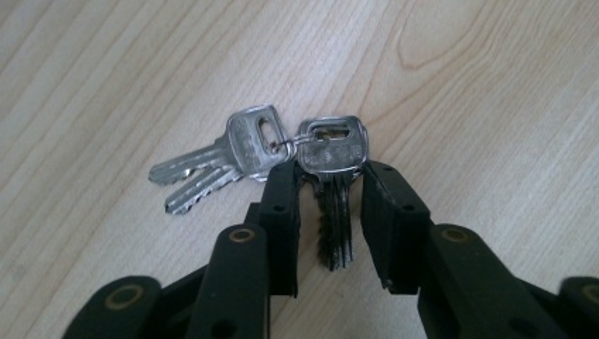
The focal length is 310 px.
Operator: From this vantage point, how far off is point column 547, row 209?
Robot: approximately 11.1 centimeters
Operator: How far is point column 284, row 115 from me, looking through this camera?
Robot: approximately 11.3 centimeters
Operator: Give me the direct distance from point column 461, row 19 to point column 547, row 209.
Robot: approximately 7.8 centimeters
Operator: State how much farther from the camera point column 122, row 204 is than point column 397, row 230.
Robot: approximately 3.9 centimeters
